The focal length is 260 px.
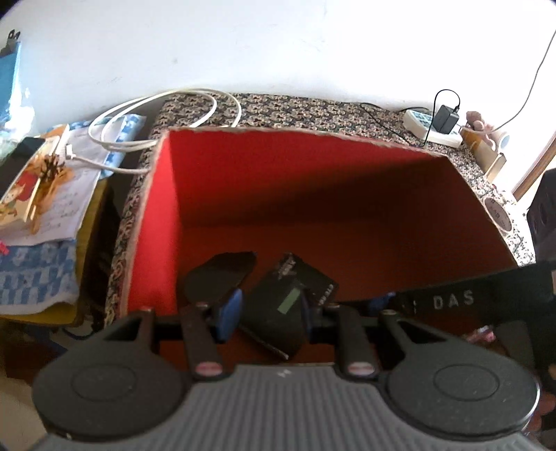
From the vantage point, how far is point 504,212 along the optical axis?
1.111 ft

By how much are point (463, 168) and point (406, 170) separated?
1.289 feet

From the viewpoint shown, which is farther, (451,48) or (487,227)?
(451,48)

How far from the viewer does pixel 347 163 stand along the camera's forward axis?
0.233 meters

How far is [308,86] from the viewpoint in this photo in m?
0.525

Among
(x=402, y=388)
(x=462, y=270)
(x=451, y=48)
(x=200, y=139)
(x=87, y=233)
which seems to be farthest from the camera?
(x=451, y=48)

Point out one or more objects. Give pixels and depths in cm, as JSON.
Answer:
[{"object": "small grey screen", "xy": [288, 304], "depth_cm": 21.7}]

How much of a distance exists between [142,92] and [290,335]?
552mm

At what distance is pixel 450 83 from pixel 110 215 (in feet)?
2.805

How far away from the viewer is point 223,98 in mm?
465

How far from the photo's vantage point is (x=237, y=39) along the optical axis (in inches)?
16.03

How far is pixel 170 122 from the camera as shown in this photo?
389 millimetres

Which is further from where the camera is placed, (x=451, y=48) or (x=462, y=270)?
(x=451, y=48)

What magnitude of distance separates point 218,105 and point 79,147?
27.6 cm

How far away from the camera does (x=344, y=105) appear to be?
545mm

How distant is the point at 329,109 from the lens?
0.515 metres

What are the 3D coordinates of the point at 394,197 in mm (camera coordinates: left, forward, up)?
(-127, 283, 38)

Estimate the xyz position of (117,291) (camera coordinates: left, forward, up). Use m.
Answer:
(0.168, 0.213, -0.061)
